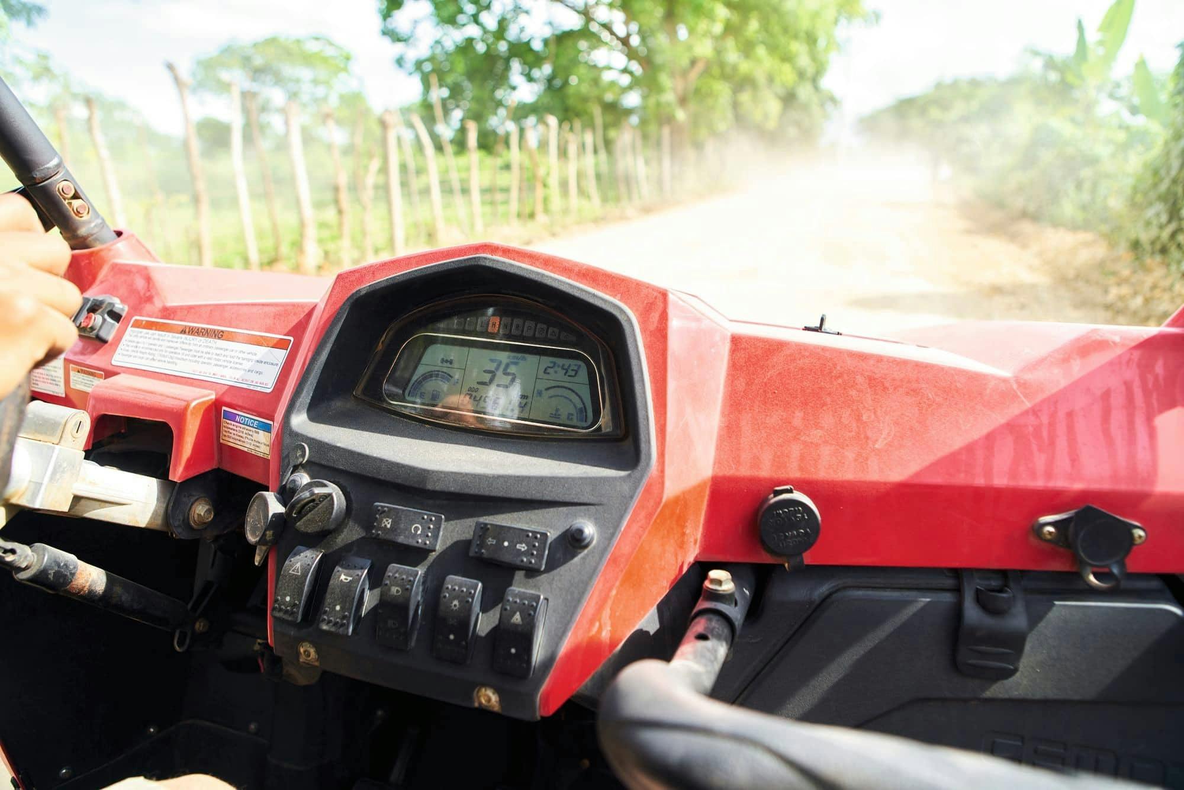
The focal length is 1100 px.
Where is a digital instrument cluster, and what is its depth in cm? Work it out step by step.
Pixel: (494, 371)
Endpoints: (373, 356), (614, 385)
Span in pixels = sqrt((614 - 373)^2 + (385 - 356)^2) = 243 px
Actual span: about 17.0 cm
Distance from the camera = focal length * actual span / span in pixels = 1100 * 17.0 / 243 = 77.0 cm
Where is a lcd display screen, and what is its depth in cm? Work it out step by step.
Pixel: (496, 380)
Endpoints: (392, 368), (598, 392)
Span in pixels = sqrt((598 - 392)^2 + (392 - 368)^2) = 207 px
Actual span: about 14.4 cm
Distance from the camera = focal length * actual span / span in pixels = 1100 * 14.4 / 207 = 76.5 cm
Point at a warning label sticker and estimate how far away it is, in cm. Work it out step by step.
Pixel: (203, 353)
Endpoints: (121, 343), (282, 362)
Span in pixels = sqrt((282 - 121)^2 + (362 - 343)^2) = 162 px
Actual span: about 12.8 cm
Distance from the camera = focal length * actual span / span in pixels = 1100 * 12.8 / 162 = 86.9 cm
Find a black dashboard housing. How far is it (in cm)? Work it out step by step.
Pixel: (458, 487)
Endpoints: (412, 689), (504, 259)
Span in pixels = sqrt((504 - 412)^2 + (689 - 259)^2) = 440 px
Actual span: about 28.3 cm
Distance from the camera = focal length * actual span / span in pixels = 1100 * 28.3 / 440 = 70.8 cm
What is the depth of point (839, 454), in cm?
69.0
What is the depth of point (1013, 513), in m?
0.681
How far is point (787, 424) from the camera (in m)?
0.697
